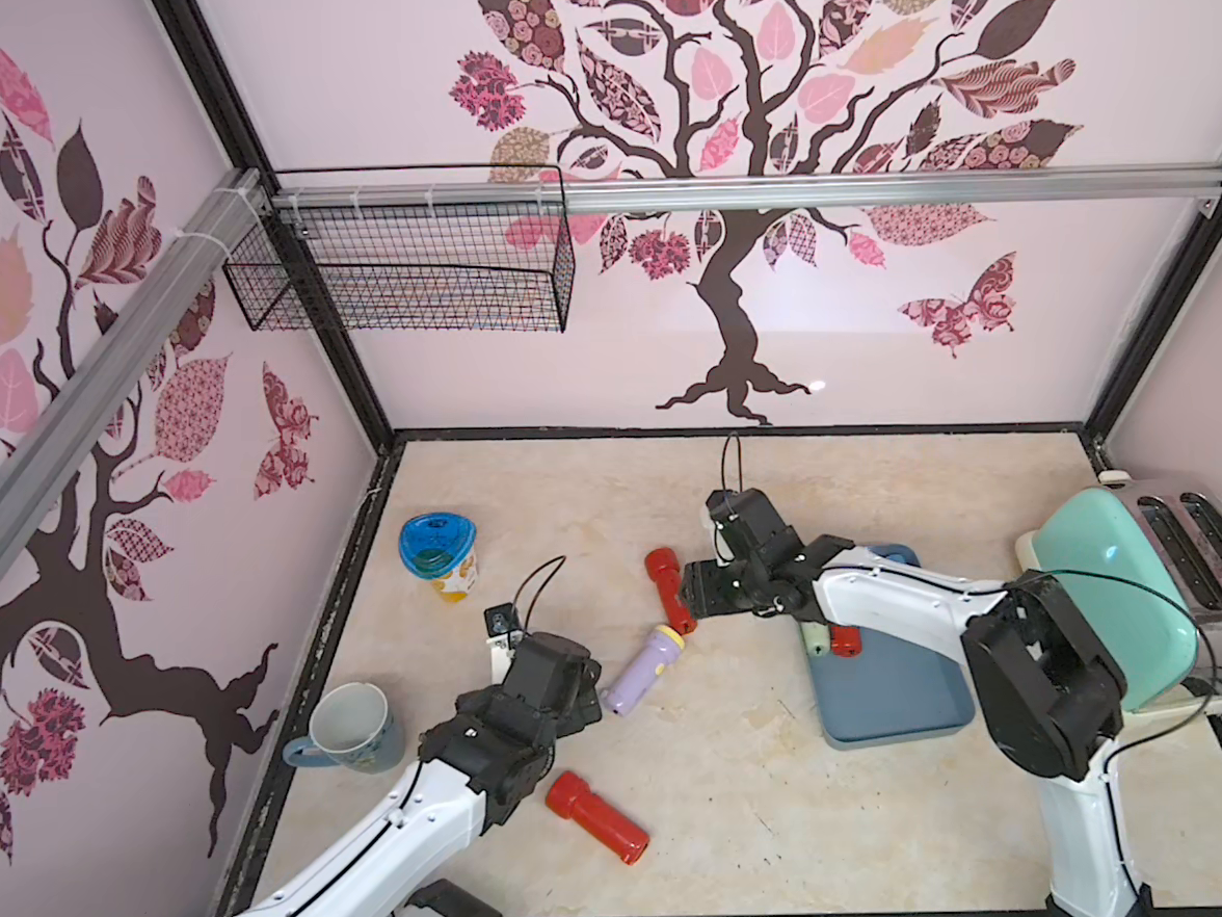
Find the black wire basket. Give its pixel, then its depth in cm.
(294, 268), 97.6 cm
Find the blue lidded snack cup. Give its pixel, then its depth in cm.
(436, 546), 96.1 cm
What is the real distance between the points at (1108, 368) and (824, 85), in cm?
65.9
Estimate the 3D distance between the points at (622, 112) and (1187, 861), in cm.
105.4
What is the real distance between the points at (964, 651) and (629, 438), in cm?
77.7
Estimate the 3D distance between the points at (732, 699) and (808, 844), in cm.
19.1
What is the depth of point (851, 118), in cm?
90.3
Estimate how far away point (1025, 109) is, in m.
0.900
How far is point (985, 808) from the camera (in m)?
0.868
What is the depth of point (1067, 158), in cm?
93.7
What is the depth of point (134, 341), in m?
0.697
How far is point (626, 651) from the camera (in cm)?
97.7
